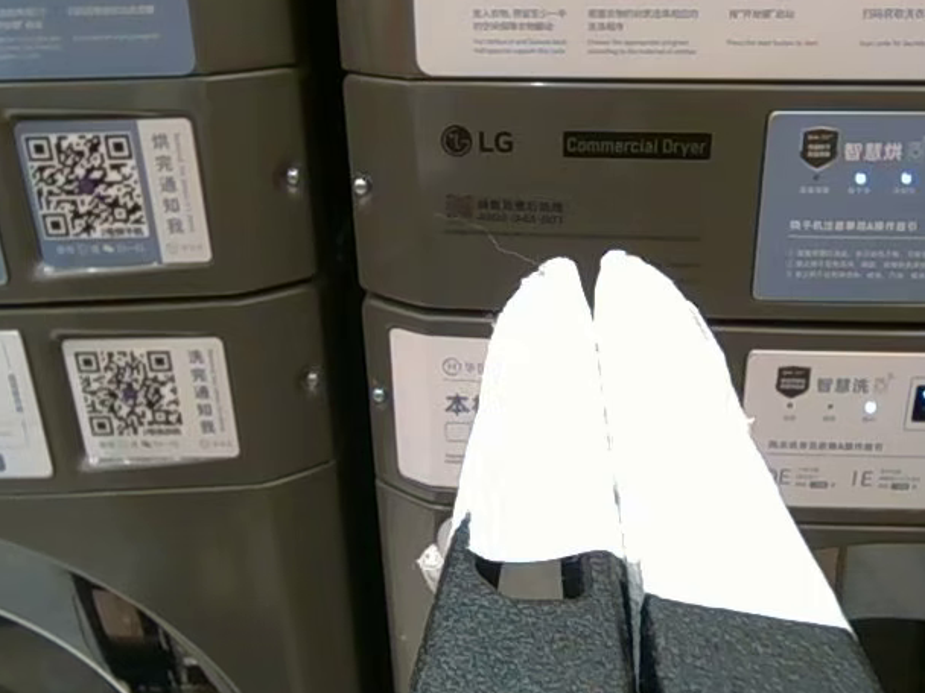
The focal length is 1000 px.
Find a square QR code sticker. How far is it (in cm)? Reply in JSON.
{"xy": [149, 382], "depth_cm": 61.8}
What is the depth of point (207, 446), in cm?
63.8
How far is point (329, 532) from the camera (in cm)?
69.4
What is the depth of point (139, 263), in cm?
58.3
